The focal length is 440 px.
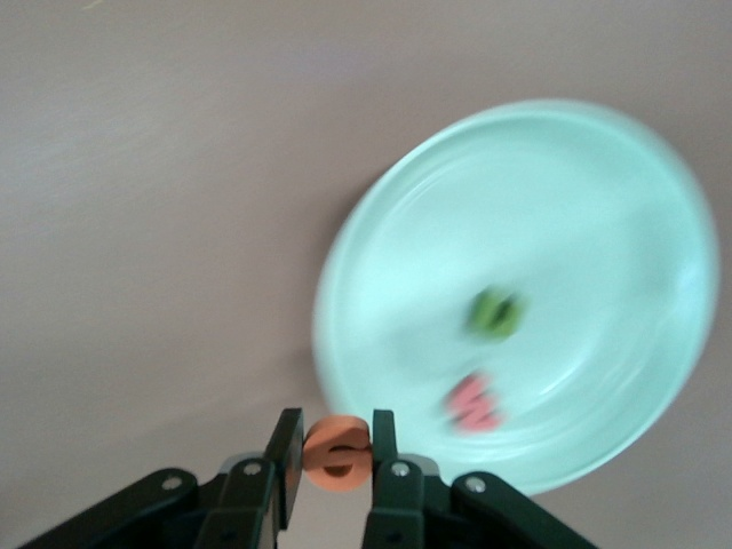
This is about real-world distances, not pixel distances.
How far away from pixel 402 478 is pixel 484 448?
153 mm

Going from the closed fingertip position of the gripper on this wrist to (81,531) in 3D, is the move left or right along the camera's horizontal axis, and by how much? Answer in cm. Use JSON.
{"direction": "left", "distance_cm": 5.1}

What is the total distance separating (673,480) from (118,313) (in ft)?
1.13

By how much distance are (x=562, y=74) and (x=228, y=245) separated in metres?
0.18

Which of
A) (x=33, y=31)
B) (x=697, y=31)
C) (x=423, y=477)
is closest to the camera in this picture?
(x=423, y=477)

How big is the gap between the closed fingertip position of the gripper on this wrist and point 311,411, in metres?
0.08

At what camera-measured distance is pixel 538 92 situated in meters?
0.21

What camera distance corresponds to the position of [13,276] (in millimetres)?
207

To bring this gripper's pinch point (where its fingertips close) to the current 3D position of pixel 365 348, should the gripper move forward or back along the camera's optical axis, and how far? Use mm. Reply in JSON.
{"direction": "forward", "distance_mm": 61}

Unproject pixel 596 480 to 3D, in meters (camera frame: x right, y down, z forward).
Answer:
(0.142, 0.128, 0.274)

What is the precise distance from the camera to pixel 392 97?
0.681 ft

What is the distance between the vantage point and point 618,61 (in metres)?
0.21

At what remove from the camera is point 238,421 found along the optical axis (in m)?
0.24

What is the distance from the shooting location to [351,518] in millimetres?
261

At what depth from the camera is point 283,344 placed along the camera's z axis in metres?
0.23

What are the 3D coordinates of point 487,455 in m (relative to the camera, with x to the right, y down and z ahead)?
(0.067, 0.101, 0.248)

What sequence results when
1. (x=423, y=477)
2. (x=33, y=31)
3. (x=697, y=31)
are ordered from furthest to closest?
(x=697, y=31)
(x=33, y=31)
(x=423, y=477)

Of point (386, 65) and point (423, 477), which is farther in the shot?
point (386, 65)

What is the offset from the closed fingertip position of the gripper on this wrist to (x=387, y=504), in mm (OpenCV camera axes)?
(15, -7, -62)

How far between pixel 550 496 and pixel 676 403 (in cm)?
9.6

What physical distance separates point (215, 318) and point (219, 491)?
0.392ft

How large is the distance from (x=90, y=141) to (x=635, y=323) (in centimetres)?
28.8

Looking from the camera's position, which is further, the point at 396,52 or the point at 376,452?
the point at 396,52

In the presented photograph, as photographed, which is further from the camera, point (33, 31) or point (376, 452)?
point (33, 31)

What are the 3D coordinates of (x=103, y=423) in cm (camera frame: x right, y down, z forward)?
(-13.9, 7.7, 22.9)

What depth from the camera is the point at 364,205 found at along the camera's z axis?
7.56 inches

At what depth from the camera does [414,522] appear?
91 mm
